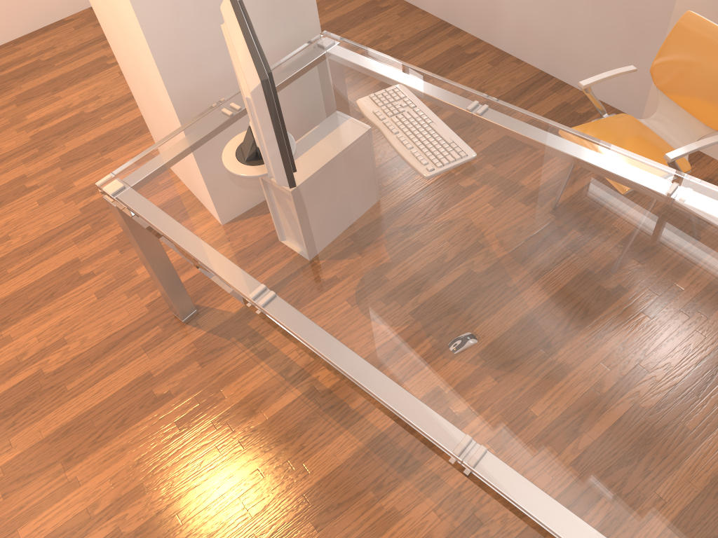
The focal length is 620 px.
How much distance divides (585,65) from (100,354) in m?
2.66

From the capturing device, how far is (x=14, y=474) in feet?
7.33

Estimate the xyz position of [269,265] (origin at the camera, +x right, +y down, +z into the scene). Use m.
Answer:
(-0.25, -0.01, 1.73)

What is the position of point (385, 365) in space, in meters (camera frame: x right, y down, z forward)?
(0.06, 0.23, 1.49)

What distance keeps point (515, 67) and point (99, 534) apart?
2.98 metres

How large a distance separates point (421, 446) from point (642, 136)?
4.61 feet

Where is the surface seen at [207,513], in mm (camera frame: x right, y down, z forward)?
(-504, 813, 2064)

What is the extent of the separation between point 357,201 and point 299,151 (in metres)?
0.32

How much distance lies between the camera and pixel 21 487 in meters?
2.20

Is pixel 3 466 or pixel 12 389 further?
pixel 12 389

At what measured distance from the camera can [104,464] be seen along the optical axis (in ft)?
7.28

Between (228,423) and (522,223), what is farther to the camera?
(228,423)

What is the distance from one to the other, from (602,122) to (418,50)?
1.58 metres

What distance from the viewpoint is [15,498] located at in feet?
7.14

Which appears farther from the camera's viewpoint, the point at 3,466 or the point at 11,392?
the point at 11,392

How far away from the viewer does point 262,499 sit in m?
2.07

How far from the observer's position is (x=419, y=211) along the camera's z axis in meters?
1.79

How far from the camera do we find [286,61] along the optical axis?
2.38 m

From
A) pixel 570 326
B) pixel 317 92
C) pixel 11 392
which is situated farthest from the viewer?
pixel 11 392

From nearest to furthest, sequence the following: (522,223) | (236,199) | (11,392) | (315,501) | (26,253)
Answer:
1. (522,223)
2. (236,199)
3. (315,501)
4. (11,392)
5. (26,253)

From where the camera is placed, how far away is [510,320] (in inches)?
60.1

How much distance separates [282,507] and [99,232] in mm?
1666

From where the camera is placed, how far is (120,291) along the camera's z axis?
2.73 m
